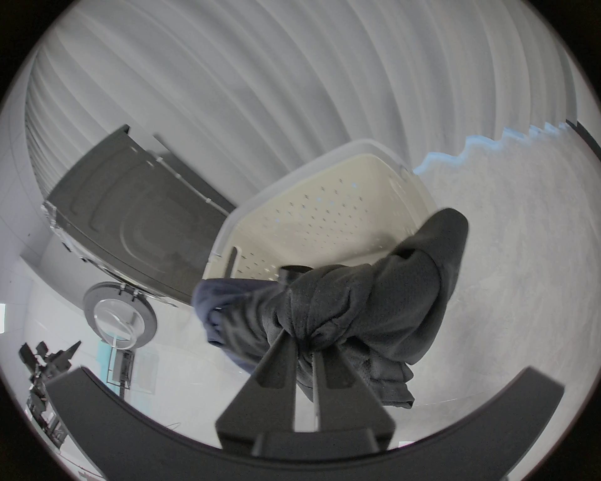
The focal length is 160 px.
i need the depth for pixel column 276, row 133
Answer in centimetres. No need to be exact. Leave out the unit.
56
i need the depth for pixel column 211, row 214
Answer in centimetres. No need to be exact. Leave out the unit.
61
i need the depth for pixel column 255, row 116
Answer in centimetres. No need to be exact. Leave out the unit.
52
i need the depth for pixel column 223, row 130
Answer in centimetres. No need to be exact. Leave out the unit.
51
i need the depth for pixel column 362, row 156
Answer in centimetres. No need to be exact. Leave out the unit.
25
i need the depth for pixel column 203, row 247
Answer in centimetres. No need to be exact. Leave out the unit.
54
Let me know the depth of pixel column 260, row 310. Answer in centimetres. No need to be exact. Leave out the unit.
19
